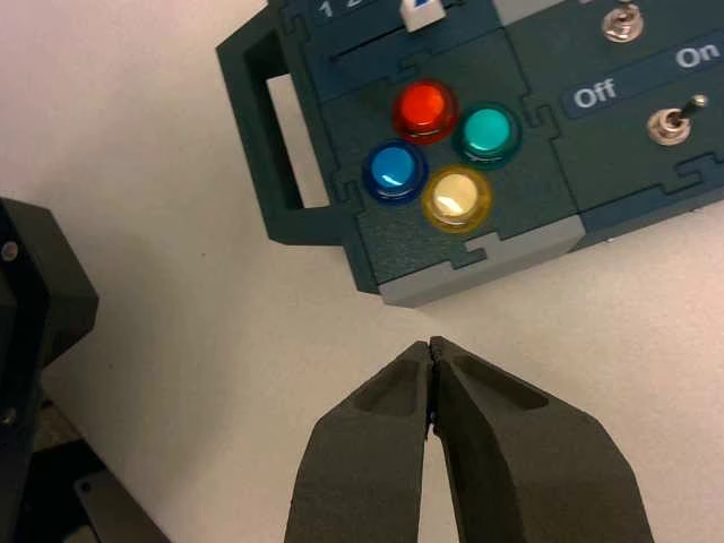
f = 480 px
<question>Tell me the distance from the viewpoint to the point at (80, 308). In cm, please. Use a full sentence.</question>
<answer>The point at (80, 308) has a depth from the camera of 27.7 cm.</answer>
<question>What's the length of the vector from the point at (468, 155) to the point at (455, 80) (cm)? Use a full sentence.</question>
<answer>The direct distance between the point at (468, 155) and the point at (455, 80) works out to 4.0 cm.</answer>
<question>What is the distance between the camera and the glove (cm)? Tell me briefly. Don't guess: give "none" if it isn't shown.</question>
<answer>none</answer>
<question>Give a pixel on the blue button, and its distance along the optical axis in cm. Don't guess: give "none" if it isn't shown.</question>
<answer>(395, 170), 22.5 cm</answer>
